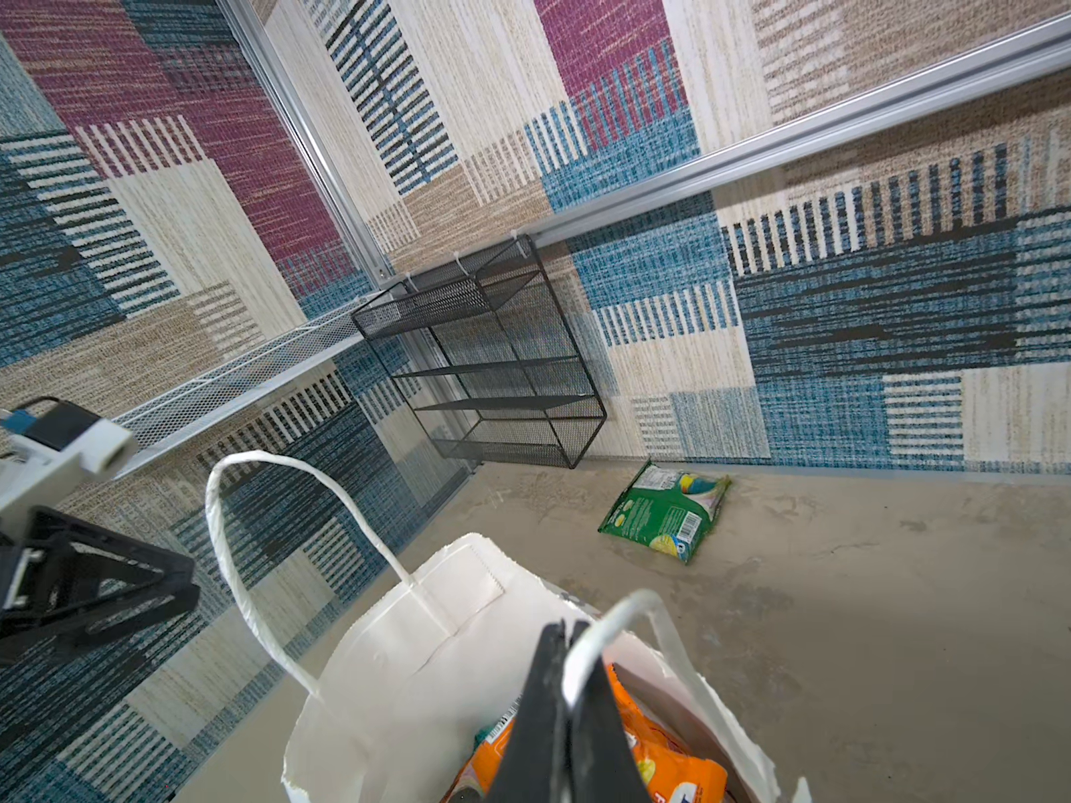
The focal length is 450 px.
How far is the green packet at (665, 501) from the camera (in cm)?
60.2
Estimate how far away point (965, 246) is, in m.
0.432
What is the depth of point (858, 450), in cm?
58.3
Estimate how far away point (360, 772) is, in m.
0.237
